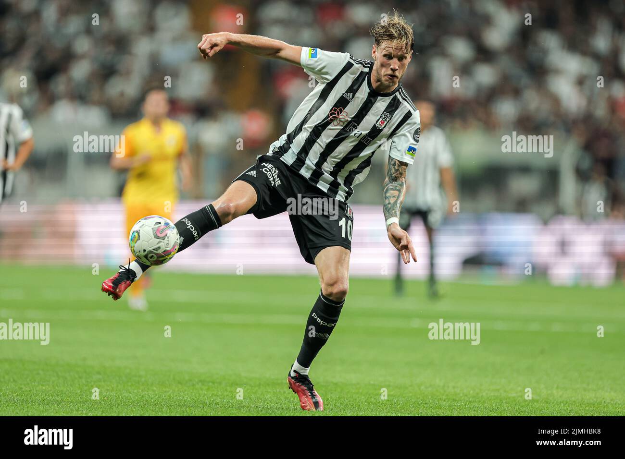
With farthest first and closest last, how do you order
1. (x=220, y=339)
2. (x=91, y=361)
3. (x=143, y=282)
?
1. (x=143, y=282)
2. (x=220, y=339)
3. (x=91, y=361)

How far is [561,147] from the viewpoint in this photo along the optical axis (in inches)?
804

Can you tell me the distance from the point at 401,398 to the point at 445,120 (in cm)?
1709

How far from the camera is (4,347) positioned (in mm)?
8391

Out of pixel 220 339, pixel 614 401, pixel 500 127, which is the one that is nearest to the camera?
pixel 614 401

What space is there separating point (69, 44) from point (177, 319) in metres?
15.9

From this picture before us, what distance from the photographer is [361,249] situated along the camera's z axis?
18.8 meters

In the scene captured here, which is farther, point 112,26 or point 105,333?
point 112,26

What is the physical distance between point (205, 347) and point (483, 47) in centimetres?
1880

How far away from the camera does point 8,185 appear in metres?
11.3

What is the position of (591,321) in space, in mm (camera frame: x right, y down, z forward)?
(3643, 1204, 11961)

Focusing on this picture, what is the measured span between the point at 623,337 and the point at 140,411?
6732mm

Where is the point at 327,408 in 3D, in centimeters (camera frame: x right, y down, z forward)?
(10, 116, 590)

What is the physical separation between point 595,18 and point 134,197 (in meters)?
18.5

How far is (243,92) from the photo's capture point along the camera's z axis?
24.8 m

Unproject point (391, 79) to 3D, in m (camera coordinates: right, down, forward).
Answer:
(0.53, -1.01, 6.17)

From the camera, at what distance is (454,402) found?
20.3 ft

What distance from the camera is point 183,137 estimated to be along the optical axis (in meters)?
12.6

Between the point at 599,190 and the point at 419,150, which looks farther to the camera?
the point at 599,190

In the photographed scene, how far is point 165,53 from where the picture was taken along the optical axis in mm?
24406

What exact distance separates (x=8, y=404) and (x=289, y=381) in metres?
1.81

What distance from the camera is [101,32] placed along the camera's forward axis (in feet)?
82.0

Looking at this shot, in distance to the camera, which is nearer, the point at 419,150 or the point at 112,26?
the point at 419,150
